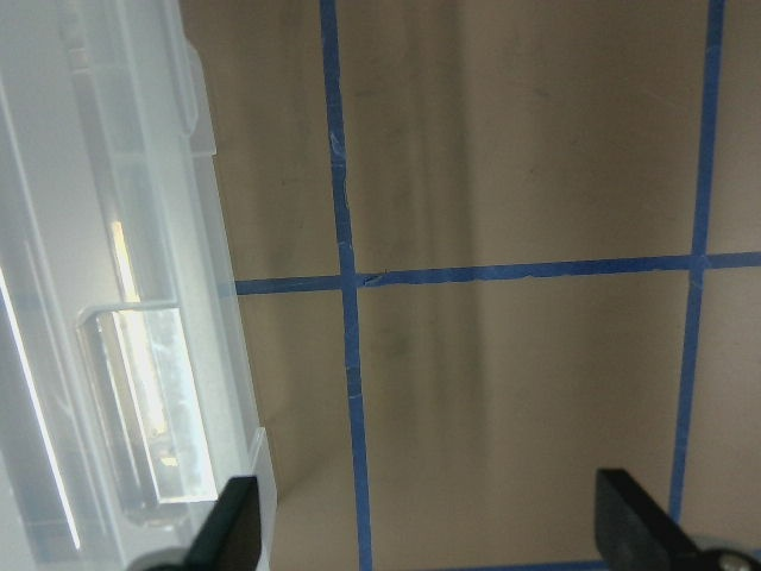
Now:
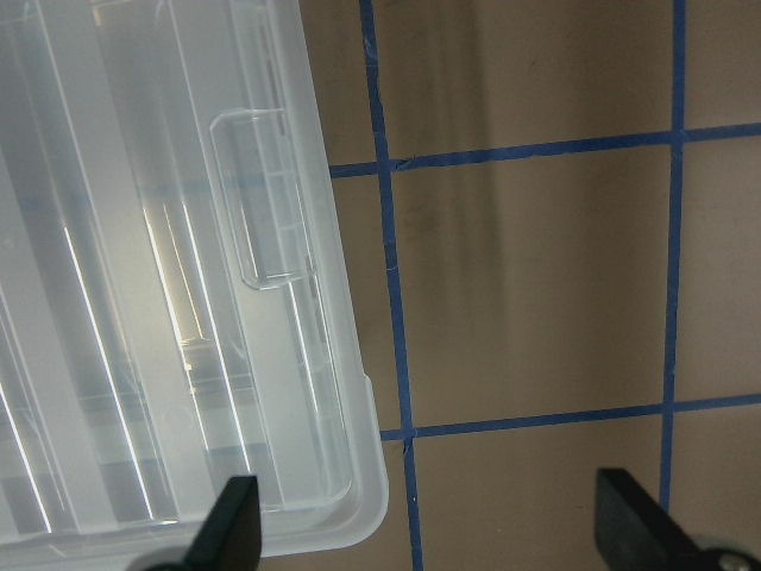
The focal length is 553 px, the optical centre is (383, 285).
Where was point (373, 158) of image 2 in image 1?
[337, 271]
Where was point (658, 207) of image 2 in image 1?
[670, 340]
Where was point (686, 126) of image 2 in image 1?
[709, 251]
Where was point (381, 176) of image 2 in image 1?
[345, 292]
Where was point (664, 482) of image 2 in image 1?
out of view
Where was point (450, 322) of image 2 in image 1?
[421, 459]
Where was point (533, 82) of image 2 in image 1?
[531, 193]
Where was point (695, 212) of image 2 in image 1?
[713, 347]
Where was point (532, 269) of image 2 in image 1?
[520, 403]
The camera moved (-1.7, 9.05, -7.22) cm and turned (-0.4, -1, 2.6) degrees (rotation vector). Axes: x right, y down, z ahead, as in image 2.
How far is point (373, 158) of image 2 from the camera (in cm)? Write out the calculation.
In image 1: (337, 271)
Lens distortion: small
Without the rotation = (337, 271) rotated by (0.4, 1, -2.6) degrees = (346, 269)
Shift in y = 269 − 158 = 111 px
Pixels from centre = 269 − 285 = -16 px
Depth = (focal length × move down − pixels from centre × move ahead) / shift = (553 × 9.05 − (-16) × (-7.22)) / 111 = (5004.65 − 115.52) / 111 = 4889.13 / 111 = 44.0 cm
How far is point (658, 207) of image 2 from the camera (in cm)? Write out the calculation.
In image 1: (670, 340)
Lens distortion: small
Without the rotation = (670, 340) rotated by (0.4, 1, -2.6) degrees = (684, 323)
Shift in y = 323 − 207 = 116 px
Pixels from centre = 323 − 285 = 38 px
Depth = (focal length × move down − pixels from centre × move ahead) / shift = (553 × 9.05 − 38 × (-7.22)) / 116 = (5004.65 − (-274.36)) / 116 = 5279.01 / 116 = 45.5 cm
